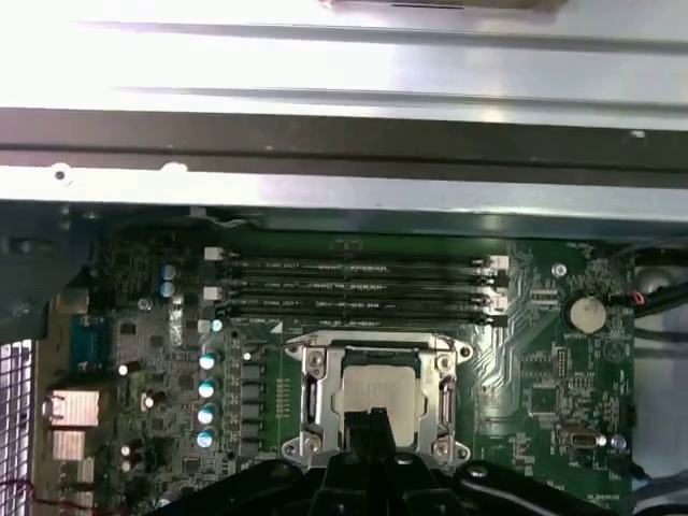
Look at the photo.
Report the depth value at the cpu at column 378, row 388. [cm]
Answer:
Approx. 22.5 centimetres
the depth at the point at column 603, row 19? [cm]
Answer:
Approx. 26.5 centimetres
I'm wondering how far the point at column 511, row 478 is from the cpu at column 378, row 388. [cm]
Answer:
Approx. 12.4 centimetres
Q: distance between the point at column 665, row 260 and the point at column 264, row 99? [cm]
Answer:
Approx. 26.1 centimetres
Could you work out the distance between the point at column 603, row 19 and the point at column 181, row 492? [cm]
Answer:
Approx. 37.6 centimetres
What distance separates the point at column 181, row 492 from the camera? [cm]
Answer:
Approx. 22.9 centimetres
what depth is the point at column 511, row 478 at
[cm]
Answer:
Approx. 10.4 centimetres
